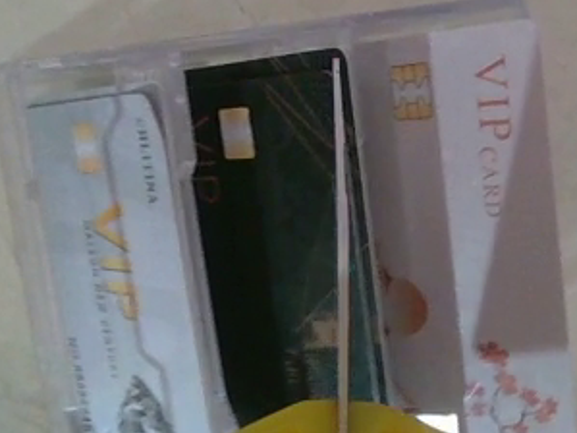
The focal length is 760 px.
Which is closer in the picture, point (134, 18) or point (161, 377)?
point (161, 377)

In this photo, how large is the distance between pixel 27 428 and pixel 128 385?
4.8 centimetres

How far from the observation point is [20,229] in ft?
0.66

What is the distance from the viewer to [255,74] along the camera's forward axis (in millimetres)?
156

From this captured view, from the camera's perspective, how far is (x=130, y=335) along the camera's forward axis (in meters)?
0.18

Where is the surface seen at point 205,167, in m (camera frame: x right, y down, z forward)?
(-0.017, -0.011, 0.161)

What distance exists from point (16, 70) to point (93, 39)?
21mm

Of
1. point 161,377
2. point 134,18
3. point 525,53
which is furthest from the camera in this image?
point 134,18

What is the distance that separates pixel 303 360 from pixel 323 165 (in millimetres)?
44

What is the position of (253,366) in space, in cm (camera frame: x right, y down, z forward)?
(-0.7, 3.2, 16.8)

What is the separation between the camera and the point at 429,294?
0.16 m

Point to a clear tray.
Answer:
(271, 24)

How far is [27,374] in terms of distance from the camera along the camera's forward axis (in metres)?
0.21

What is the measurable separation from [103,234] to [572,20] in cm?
13.5

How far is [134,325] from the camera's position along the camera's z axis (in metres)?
0.17

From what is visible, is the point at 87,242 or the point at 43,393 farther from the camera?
the point at 43,393

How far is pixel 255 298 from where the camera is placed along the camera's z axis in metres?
0.17

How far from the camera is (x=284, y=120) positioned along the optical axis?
0.15 meters
